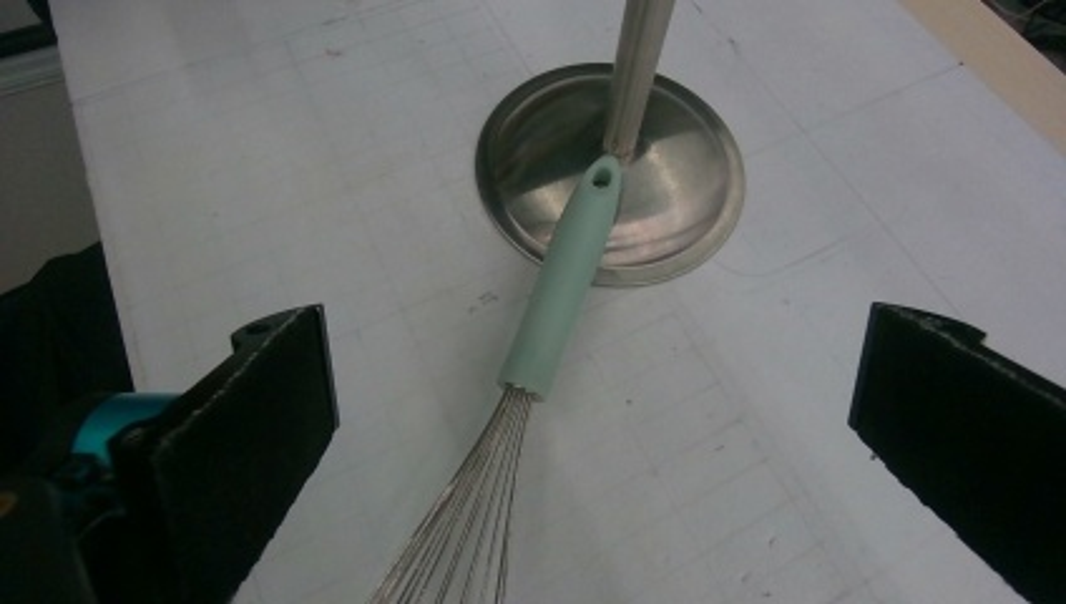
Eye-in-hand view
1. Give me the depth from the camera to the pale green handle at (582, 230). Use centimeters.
24.2 centimeters.
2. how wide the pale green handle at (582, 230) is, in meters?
0.022 meters.
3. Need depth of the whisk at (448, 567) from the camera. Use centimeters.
21.6 centimeters.
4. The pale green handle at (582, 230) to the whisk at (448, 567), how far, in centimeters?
15.0 centimeters.
